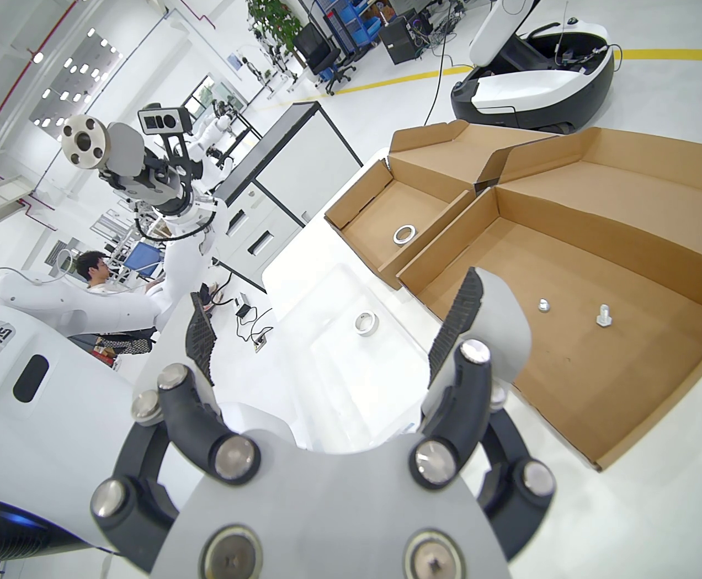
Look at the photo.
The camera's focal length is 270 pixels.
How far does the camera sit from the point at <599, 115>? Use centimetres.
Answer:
Close to 121 centimeters.
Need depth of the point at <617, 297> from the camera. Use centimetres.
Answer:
Maybe 31 centimeters.
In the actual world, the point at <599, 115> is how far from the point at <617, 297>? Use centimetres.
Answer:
Around 155 centimeters.
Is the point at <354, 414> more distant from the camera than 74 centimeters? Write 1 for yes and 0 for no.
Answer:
0
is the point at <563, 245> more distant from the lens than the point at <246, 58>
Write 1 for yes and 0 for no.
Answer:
0
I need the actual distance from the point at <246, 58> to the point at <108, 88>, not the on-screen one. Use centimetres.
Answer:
265 centimeters or so.
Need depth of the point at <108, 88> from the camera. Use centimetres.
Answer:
I'd say 423 centimeters.
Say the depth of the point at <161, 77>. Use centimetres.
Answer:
445 centimeters, roughly.
